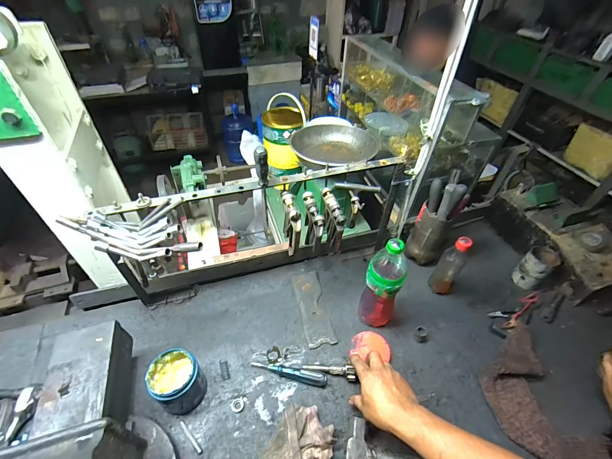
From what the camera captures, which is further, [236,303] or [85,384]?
[236,303]

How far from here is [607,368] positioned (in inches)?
24.95

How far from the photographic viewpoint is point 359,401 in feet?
1.870

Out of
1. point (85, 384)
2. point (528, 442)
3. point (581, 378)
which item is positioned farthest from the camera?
point (581, 378)

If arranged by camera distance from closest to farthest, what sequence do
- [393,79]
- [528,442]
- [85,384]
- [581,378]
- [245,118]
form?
1. [85,384]
2. [528,442]
3. [581,378]
4. [393,79]
5. [245,118]

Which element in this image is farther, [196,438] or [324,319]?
[324,319]

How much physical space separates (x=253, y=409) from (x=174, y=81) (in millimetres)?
2293

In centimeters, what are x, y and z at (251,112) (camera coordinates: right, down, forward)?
(-49.4, -105.1, 271.7)

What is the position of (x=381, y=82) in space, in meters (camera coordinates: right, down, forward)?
(0.268, -0.524, 1.073)

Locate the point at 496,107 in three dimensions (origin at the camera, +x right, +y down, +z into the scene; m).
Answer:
(1.199, -0.766, 1.899)

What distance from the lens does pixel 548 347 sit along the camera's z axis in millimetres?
706

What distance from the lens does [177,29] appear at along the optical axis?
2.334 meters

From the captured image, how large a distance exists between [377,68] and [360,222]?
0.586m

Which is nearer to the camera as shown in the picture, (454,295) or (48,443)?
(48,443)

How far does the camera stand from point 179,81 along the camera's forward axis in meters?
2.218

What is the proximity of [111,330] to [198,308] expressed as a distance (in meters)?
0.230

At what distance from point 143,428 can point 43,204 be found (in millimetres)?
525

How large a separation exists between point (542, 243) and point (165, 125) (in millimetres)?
2619

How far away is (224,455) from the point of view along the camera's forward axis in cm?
56.1

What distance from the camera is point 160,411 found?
0.618 m

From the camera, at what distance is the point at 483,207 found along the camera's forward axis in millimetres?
1001

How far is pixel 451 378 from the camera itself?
0.669 meters

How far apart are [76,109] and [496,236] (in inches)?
50.42
